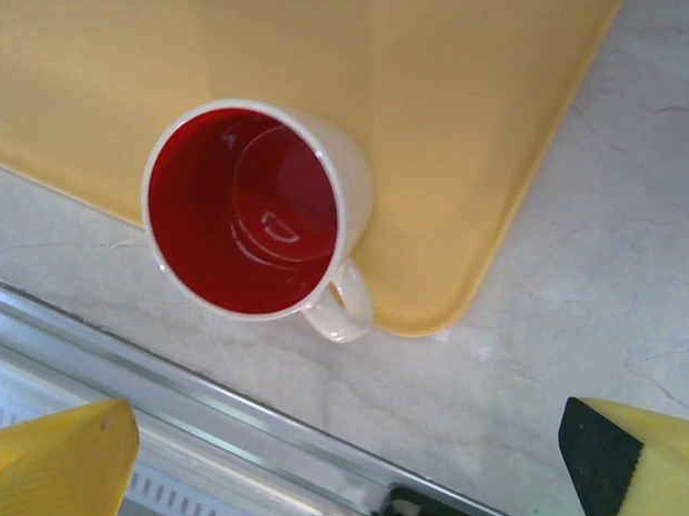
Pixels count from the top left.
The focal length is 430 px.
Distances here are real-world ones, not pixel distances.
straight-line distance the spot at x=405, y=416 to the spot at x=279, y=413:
0.083m
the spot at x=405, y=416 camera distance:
0.267m
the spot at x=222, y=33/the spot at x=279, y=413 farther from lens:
the spot at x=279, y=413
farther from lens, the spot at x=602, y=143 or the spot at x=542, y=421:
the spot at x=542, y=421
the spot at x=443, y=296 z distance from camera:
0.236m
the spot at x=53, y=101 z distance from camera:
0.256m
